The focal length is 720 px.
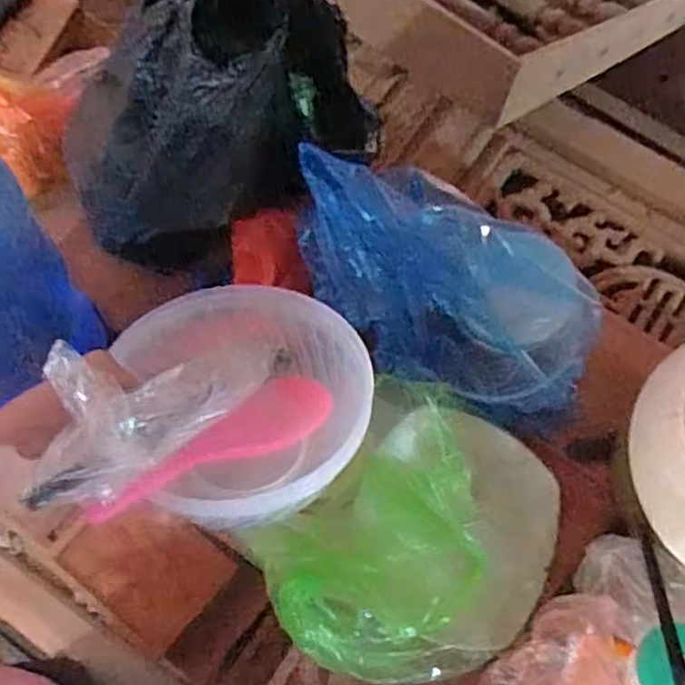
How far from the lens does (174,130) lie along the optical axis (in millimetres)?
624

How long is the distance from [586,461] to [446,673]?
0.838ft

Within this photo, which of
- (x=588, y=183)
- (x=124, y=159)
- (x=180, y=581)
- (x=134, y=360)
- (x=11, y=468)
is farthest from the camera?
(x=588, y=183)

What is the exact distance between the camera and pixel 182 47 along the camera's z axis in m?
0.580

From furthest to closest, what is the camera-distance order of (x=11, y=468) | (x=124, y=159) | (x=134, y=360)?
(x=124, y=159) > (x=134, y=360) > (x=11, y=468)

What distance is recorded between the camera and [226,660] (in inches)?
28.19

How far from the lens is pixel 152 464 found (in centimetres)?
41.7

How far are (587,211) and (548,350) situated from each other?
1.813ft

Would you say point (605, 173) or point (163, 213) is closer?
point (163, 213)

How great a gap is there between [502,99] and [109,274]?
0.636 m

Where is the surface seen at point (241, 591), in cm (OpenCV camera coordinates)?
(-10.7, 26.6, 73.3)

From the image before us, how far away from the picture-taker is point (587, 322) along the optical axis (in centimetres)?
67.7

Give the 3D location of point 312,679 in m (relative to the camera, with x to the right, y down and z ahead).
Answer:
(-0.029, 0.325, 0.650)

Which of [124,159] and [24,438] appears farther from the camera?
[124,159]

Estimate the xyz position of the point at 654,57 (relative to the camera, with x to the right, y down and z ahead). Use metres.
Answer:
(0.731, -0.649, 1.804)

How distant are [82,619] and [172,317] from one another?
49.2cm

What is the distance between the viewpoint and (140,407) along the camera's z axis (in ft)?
1.399

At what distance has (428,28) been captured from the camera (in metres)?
1.131

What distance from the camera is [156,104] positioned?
2.016 ft

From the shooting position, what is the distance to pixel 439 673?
0.590m

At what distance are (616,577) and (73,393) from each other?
44.8 cm

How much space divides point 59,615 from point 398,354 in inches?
20.53
